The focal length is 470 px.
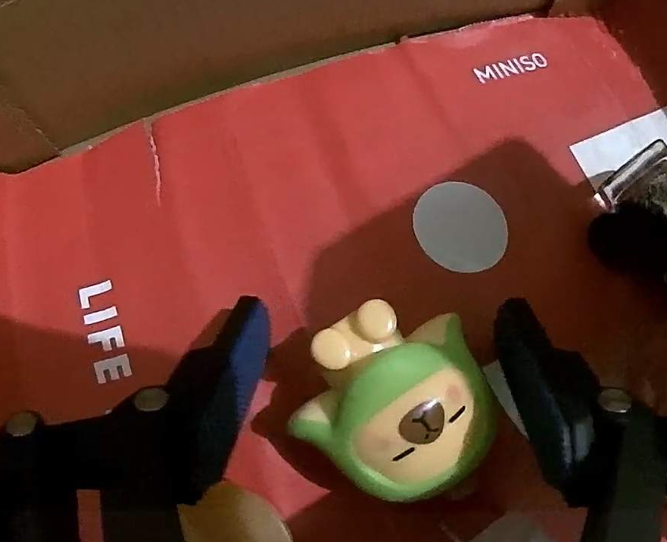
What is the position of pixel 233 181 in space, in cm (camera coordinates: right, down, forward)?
(-3.3, -2.8, 14.7)

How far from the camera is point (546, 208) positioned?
14.4 centimetres

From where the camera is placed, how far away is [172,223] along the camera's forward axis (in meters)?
0.143

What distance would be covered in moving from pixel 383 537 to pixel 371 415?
0.052m

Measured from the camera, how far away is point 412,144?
0.150 meters

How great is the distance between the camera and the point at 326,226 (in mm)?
142

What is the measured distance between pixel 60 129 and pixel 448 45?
15.0 centimetres

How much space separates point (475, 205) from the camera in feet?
0.472

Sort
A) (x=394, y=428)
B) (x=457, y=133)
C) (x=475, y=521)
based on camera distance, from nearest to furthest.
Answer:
(x=394, y=428) < (x=475, y=521) < (x=457, y=133)

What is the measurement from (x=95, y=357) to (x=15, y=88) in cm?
8.8

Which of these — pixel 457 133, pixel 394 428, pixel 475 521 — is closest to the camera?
pixel 394 428

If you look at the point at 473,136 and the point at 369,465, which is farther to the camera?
the point at 473,136

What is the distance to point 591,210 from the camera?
5.66 inches

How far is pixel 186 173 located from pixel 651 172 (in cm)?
15.4

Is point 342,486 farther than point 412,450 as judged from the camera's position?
Yes

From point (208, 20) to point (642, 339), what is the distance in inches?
6.83

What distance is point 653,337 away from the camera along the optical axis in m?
0.129

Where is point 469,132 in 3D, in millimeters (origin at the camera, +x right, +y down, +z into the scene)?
(47, -48, 152)

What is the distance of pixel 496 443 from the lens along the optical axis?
121 mm

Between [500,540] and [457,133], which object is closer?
[500,540]

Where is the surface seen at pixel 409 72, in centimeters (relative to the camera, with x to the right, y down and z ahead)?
(2.8, -7.2, 15.8)

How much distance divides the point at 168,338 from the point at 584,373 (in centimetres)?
11.0

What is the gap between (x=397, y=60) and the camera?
16.0 cm
